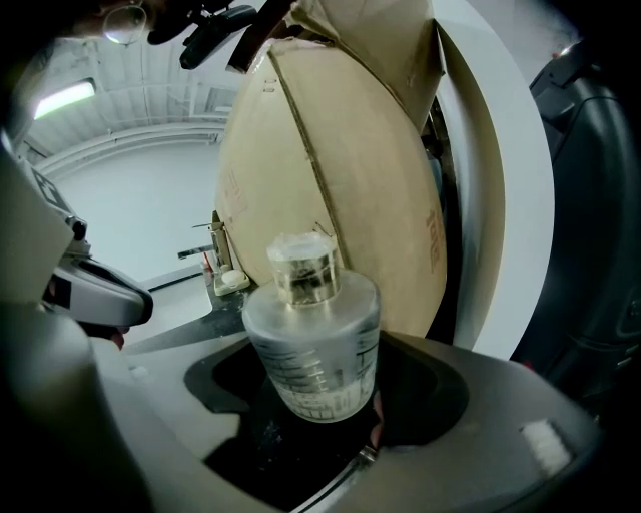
The estimated distance from the surface at 332,142 to the surface at 220,309 is 31.6 centimetres.
The range offset of the surface at 220,309 beyond the surface at 332,142 is 17.0 centimetres.
For the surface at 252,124 versus the surface at 424,170, the deeper object is the surface at 424,170.
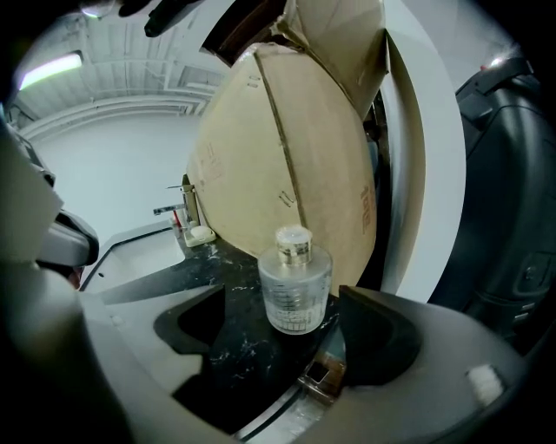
The estimated distance from the bottle at 294,282 to the surface at 192,257 is 28.2 centimetres.
The range offset of the surface at 222,208 beyond the bottle at 294,282 is 18.0 centimetres.
For the surface at 298,177 versus the surface at 192,257, the deeper object is the surface at 192,257.
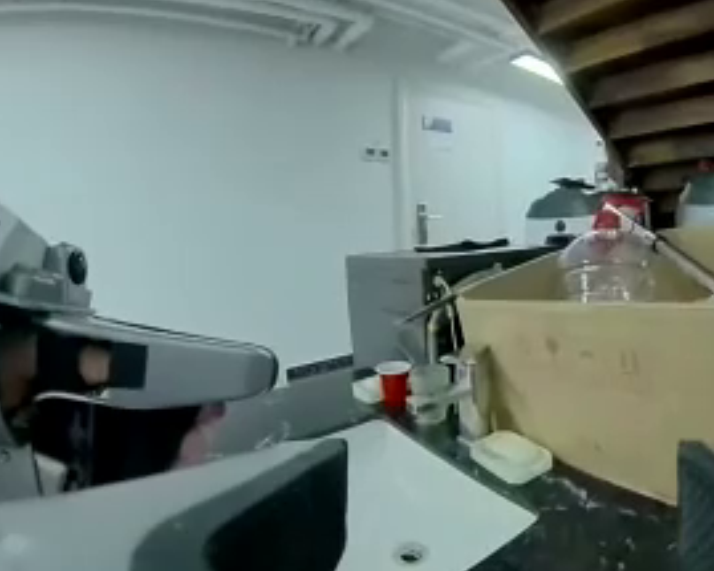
The estimated distance from the surface at 643,508 to the open cardboard box at 638,365 is 20.7 centimetres.
The range offset of the surface at 633,165 beyond the open cardboard box at 638,365 is 176.1 centimetres.
For the surface at 269,184 versus the surface at 638,397, the deeper object is the surface at 269,184.
